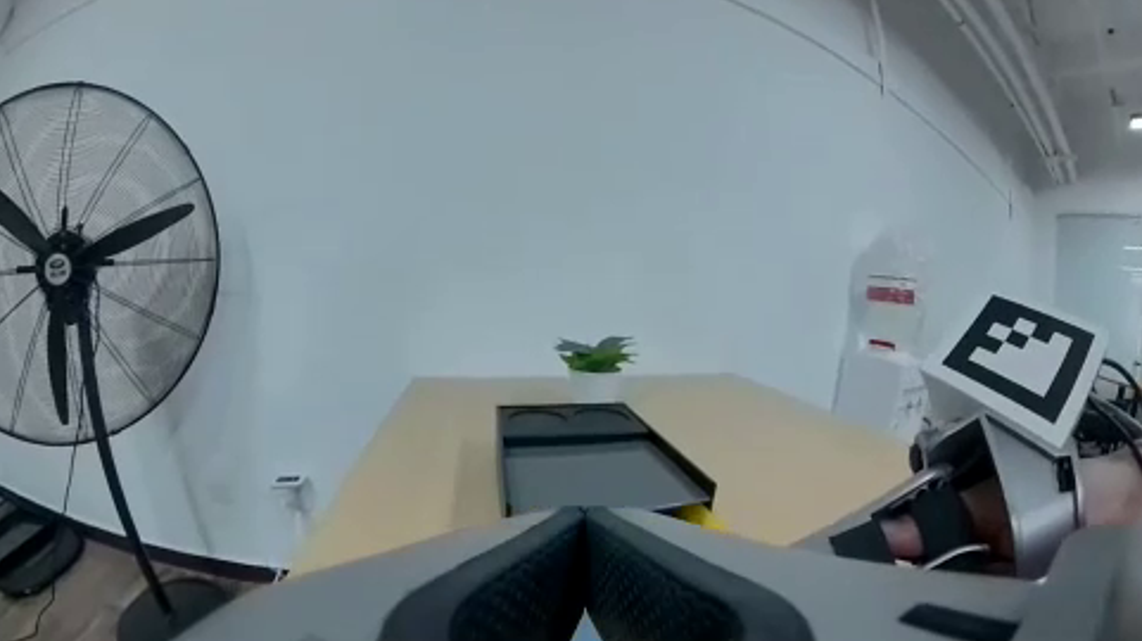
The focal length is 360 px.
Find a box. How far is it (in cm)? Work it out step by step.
Location: (580, 454)
Opposite edges: (500, 461), (678, 453)
Span in pixels = sqrt((678 - 500)^2 + (461 - 453)^2) = 178 px
True span: about 20.6 cm
Depth = focal length * true span / span in pixels = 360 * 20.6 / 178 = 41.7 cm
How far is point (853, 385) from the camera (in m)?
1.243
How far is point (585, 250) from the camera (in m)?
0.968
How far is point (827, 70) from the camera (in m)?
1.124
